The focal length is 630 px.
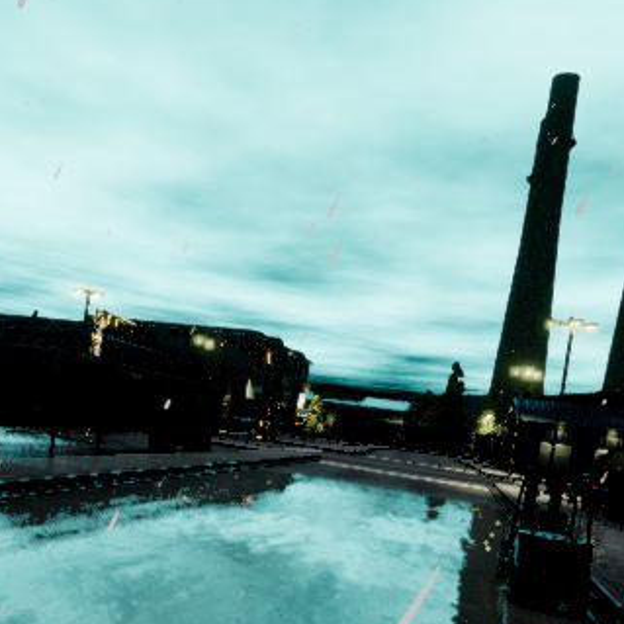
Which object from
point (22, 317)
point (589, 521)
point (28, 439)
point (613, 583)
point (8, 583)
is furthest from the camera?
point (22, 317)

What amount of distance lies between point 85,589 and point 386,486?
24.2 metres

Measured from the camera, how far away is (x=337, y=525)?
15.3 meters

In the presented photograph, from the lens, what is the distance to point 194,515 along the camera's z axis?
13.3 m

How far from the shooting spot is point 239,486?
66.5 ft

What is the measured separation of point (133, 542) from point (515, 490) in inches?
1272

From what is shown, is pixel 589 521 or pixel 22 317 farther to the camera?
pixel 22 317

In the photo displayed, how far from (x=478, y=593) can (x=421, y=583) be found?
3.02 feet

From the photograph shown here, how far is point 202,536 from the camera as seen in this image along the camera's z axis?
36.4 ft

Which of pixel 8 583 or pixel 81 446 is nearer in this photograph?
pixel 8 583

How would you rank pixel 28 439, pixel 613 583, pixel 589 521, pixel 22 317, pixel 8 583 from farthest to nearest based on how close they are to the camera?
pixel 22 317 > pixel 28 439 > pixel 613 583 > pixel 589 521 > pixel 8 583

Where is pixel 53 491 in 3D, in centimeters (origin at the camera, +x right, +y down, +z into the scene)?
(-585, 413, 1295)

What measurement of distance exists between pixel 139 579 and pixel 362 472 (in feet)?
99.9

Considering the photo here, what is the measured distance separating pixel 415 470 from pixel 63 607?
44814 millimetres

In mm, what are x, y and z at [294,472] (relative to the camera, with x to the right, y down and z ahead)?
(-927, 7937, 29406)

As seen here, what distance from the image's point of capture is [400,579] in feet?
34.1

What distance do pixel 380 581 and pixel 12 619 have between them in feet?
20.5

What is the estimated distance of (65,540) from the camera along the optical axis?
900cm

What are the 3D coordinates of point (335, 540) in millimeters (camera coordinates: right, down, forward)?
(479, 5014, 13045)

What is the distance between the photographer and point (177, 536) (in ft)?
35.2

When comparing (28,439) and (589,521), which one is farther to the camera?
(28,439)

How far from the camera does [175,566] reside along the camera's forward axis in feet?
28.4

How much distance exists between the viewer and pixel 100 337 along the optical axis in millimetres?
48615
